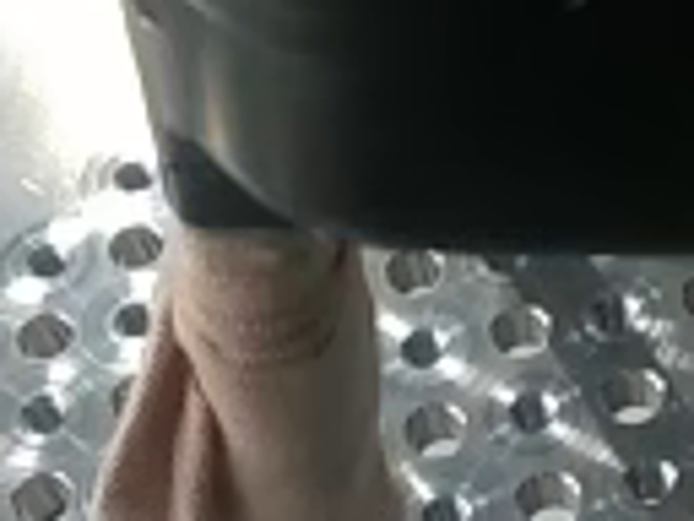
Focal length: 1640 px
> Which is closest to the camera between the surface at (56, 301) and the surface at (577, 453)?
The surface at (577, 453).
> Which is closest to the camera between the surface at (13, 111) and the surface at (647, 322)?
The surface at (647, 322).
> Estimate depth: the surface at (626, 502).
Approximately 218mm.
